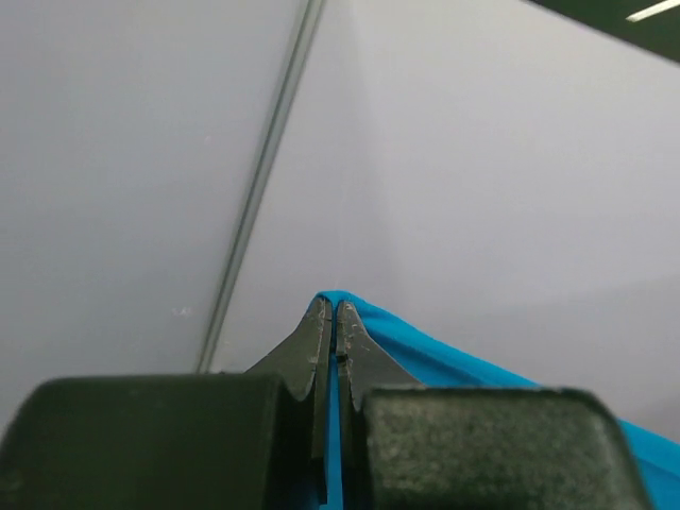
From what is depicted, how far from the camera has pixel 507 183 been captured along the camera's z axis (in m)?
0.749

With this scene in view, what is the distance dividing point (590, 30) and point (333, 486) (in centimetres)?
80.5

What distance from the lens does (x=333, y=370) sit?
88mm

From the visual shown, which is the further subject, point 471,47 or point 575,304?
point 575,304

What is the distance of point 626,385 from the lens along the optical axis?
83.4cm

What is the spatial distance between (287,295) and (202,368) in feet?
0.971

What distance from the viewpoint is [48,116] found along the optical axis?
0.340m

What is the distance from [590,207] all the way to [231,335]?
0.793 m

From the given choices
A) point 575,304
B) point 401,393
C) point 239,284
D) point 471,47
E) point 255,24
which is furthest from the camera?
point 239,284

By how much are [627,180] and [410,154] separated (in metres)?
0.380

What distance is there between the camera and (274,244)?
863mm

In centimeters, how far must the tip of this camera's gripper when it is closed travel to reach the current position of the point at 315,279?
72.8

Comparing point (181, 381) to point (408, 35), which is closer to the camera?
point (181, 381)

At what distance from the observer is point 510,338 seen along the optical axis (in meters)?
0.841

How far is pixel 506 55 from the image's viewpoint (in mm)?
686

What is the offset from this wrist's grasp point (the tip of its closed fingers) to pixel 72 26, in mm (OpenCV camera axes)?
(-215, -207, 182)

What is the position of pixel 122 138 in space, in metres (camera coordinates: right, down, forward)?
(-0.228, -0.125, 0.428)

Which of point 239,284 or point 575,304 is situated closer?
point 575,304

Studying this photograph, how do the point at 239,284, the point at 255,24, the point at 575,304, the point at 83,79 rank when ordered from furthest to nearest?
the point at 239,284
the point at 575,304
the point at 255,24
the point at 83,79

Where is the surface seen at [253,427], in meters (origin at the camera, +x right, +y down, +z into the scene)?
(-0.007, 0.013, 0.033)

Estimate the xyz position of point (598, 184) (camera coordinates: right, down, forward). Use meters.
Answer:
(0.455, -0.132, 0.727)

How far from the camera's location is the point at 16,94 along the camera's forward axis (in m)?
0.308

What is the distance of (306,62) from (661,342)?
85.7 cm

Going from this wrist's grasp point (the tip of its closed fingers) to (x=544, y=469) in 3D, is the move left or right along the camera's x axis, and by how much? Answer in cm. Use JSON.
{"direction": "right", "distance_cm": 1.7}

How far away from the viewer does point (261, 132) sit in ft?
2.459

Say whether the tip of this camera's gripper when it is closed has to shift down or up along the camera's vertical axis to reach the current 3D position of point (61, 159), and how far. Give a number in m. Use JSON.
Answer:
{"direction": "up", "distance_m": 0.108}

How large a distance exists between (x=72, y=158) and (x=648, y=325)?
3.151 ft
